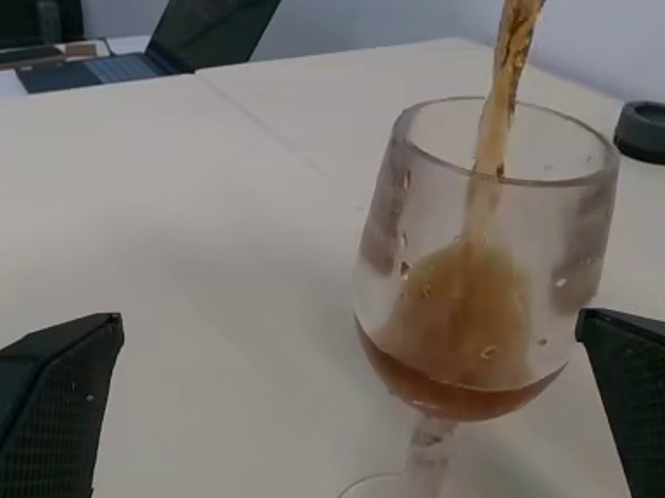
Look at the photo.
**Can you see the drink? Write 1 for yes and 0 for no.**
1

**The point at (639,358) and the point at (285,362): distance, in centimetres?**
Around 27.6 cm.

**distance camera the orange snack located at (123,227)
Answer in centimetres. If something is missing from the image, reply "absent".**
absent

